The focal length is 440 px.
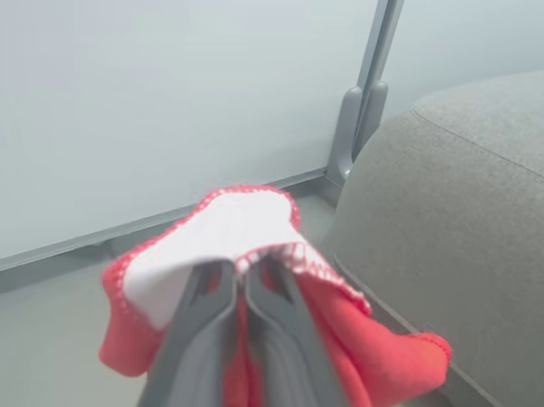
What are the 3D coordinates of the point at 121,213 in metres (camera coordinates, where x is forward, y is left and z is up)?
(0.647, 0.225, -0.016)

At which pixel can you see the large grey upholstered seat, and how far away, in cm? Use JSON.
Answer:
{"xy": [526, 294], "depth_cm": 39.5}

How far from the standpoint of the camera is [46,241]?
59.2cm

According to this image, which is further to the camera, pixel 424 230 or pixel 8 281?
pixel 8 281

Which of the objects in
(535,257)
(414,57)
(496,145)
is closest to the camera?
(535,257)

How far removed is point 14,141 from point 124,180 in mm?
157

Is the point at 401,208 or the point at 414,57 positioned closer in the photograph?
the point at 401,208

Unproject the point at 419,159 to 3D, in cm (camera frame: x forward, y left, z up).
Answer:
(47.3, -15.4, 4.6)

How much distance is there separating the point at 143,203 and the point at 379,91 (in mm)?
494

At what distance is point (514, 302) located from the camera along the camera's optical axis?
0.404 metres

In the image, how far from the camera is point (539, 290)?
0.386 meters

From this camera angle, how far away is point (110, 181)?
0.606 m

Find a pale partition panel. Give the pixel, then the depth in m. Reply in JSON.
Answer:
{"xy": [30, 58], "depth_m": 0.458}

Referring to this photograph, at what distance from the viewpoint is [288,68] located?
2.272 ft

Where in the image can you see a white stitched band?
(235,225)

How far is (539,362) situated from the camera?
1.304ft

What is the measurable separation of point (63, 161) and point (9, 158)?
0.063 metres

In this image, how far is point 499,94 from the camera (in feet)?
1.649

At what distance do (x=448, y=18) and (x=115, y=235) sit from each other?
74.3cm

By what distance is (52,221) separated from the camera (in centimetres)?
58.2
